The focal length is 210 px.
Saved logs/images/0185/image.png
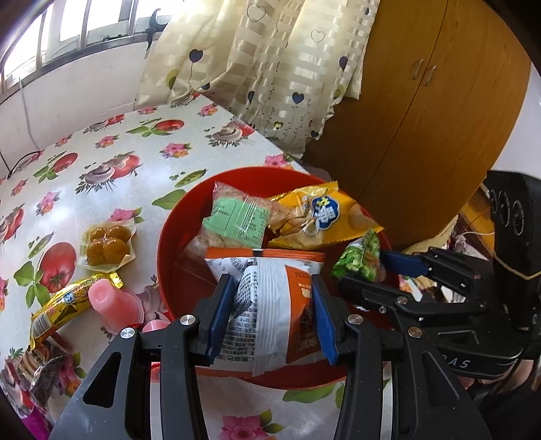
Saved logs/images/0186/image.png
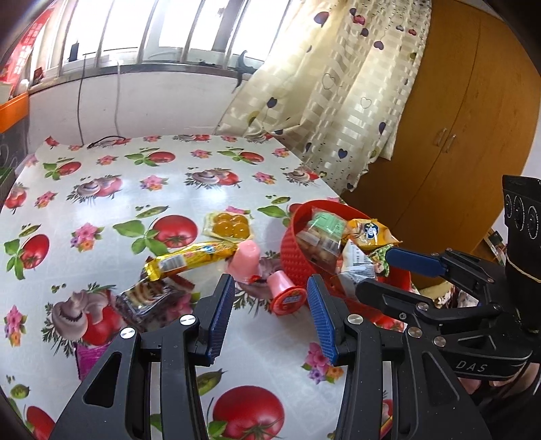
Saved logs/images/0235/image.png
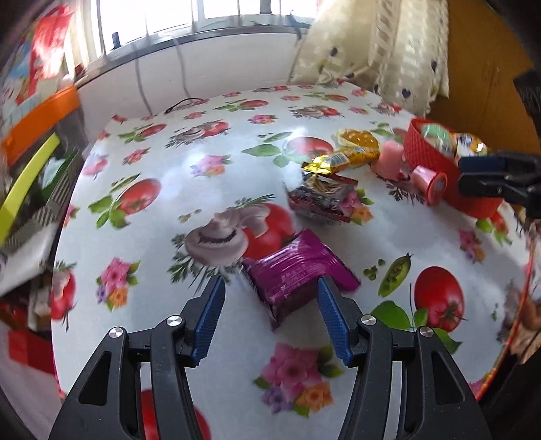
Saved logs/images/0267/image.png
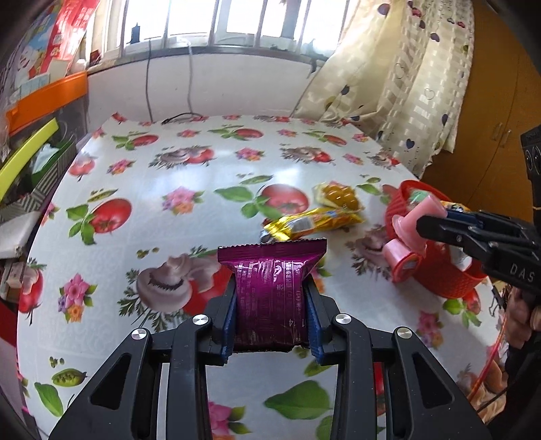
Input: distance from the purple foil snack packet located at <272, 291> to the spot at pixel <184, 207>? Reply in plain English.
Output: Straight-line distance, the purple foil snack packet located at <272, 291> to the spot at pixel <184, 207>: 19.1 cm.
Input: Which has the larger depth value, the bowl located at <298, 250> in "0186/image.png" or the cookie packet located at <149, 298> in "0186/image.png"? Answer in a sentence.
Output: Between the bowl located at <298, 250> in "0186/image.png" and the cookie packet located at <149, 298> in "0186/image.png", the more distant from the lens is the bowl.
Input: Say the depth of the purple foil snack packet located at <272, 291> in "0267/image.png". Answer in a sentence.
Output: In camera coordinates, the purple foil snack packet located at <272, 291> in "0267/image.png" has a depth of 9.7 cm.
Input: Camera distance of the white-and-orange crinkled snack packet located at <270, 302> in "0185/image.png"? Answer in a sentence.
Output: The camera sees the white-and-orange crinkled snack packet located at <270, 302> in "0185/image.png" at a depth of 9.2 cm.
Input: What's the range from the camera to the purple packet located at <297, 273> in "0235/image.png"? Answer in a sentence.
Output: The distance between the lens and the purple packet located at <297, 273> in "0235/image.png" is 12.5 cm.
